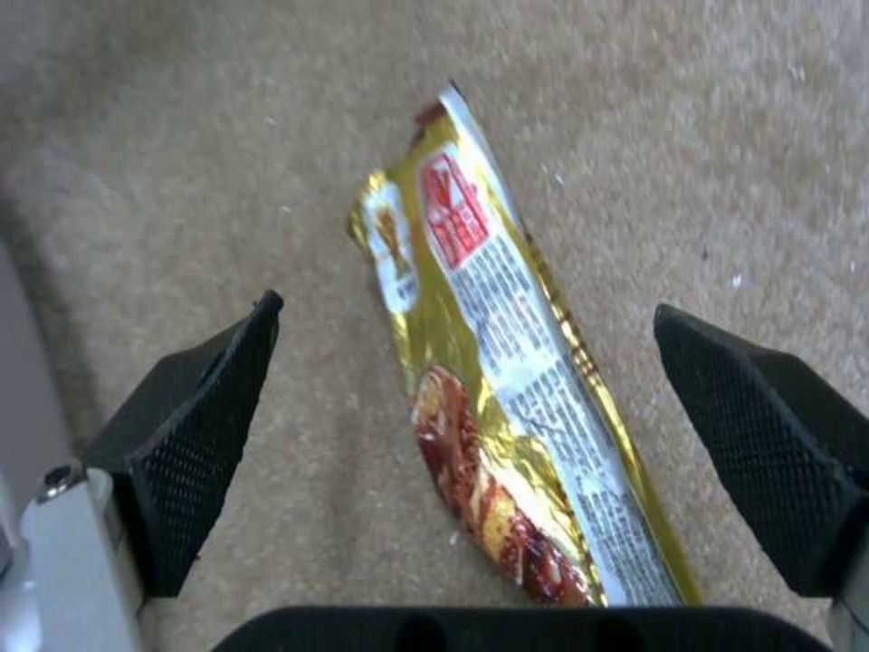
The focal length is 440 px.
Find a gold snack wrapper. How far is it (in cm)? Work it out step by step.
Pixel: (529, 454)
Endpoints: (412, 416), (582, 340)
Apparent span = sqrt((582 - 412)^2 + (416 - 340)^2) = 186 px
Actual span: about 7.6 cm
Distance = focal length * actual span / apparent span = 440 * 7.6 / 186 = 18.0 cm
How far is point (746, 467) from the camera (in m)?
0.089
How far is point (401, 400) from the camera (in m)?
0.200
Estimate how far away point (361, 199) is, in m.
0.208
